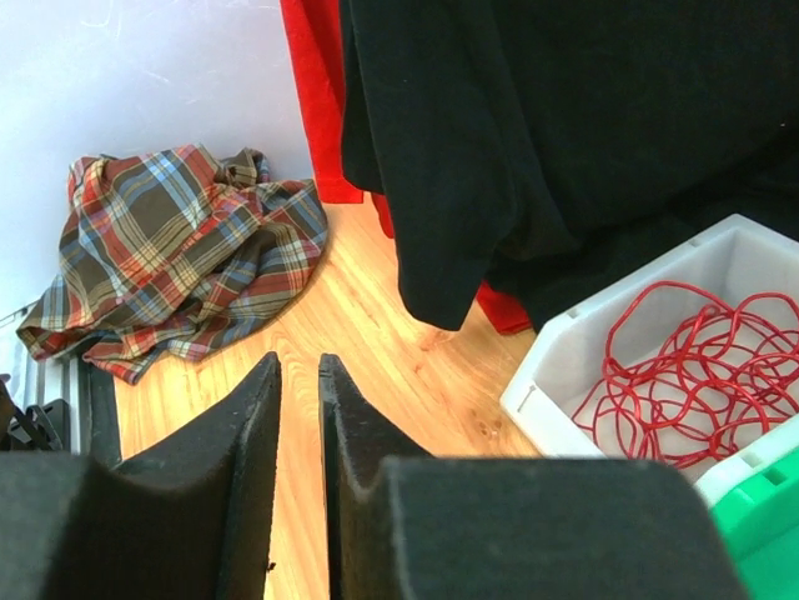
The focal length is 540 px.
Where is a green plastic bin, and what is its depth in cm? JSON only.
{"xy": [785, 515], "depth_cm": 25.0}
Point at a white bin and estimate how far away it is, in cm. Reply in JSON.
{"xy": [742, 261], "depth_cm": 32.7}
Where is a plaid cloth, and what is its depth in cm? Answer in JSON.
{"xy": [194, 240], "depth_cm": 50.1}
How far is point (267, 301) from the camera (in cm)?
51.3
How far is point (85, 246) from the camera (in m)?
0.532
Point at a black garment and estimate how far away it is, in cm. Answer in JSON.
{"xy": [568, 128], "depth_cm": 29.6}
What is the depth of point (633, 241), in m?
0.384
